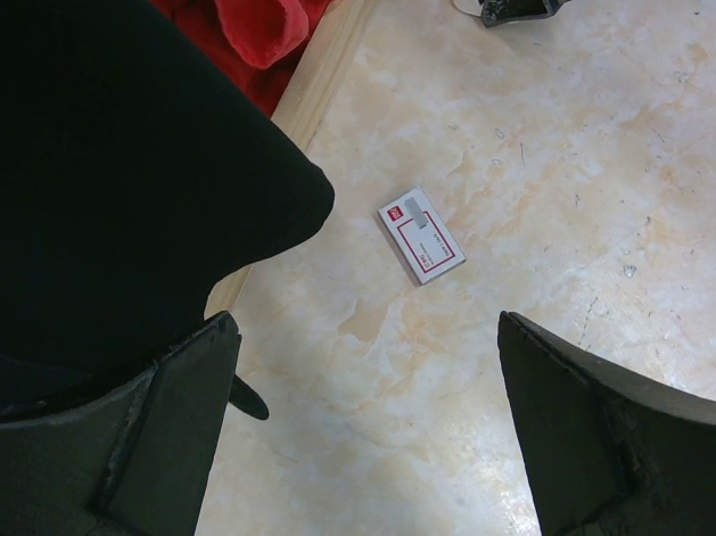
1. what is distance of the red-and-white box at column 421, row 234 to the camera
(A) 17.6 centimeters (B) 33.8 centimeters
B
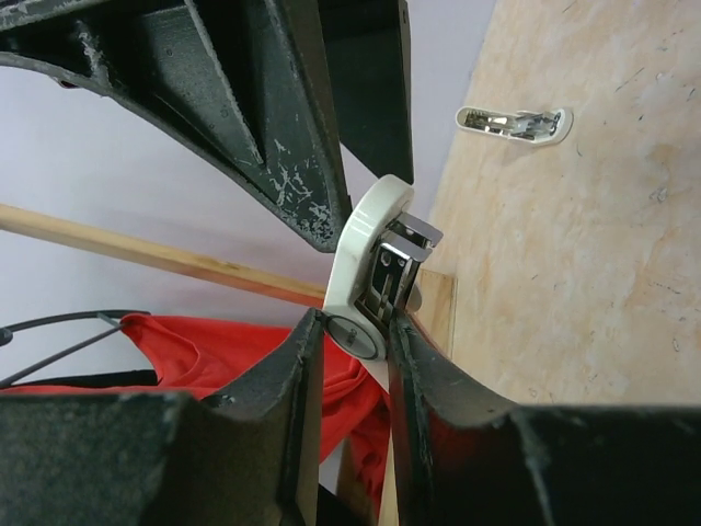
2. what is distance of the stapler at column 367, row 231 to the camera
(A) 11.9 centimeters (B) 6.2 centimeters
A
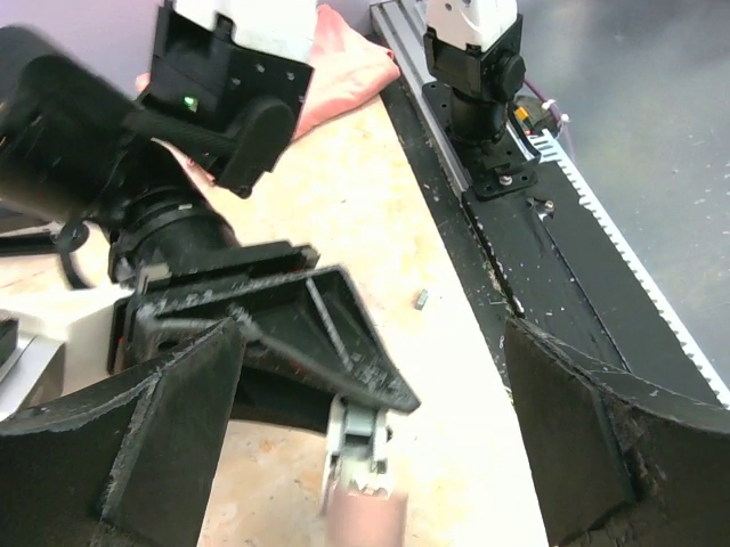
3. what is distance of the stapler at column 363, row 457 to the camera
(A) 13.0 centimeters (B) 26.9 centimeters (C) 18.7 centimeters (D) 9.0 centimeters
C
